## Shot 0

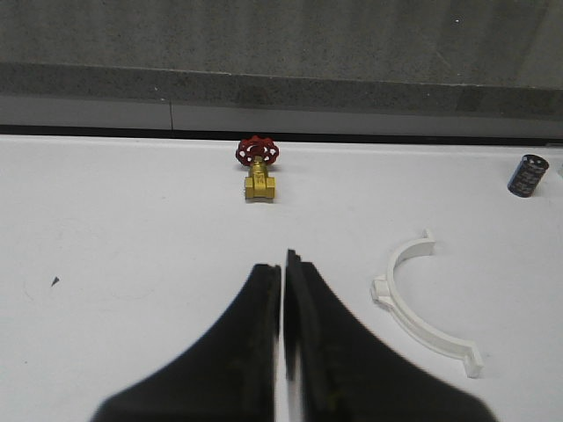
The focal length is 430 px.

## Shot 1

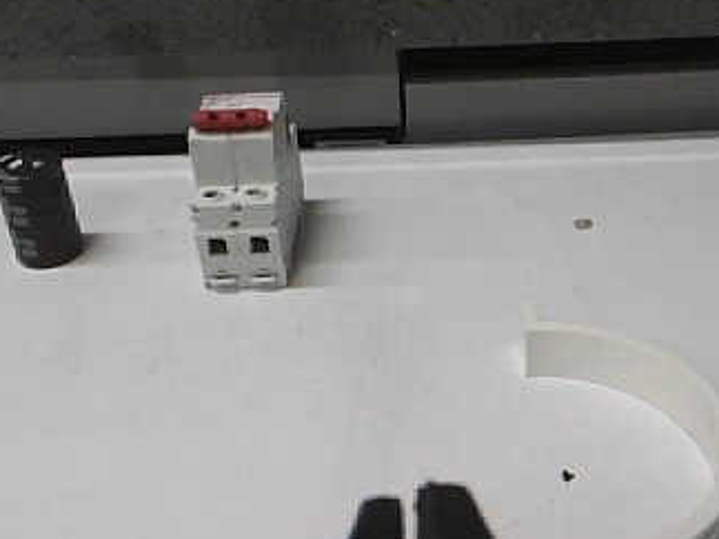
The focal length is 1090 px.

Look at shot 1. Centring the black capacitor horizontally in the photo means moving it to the right.
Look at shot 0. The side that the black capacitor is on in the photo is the right.
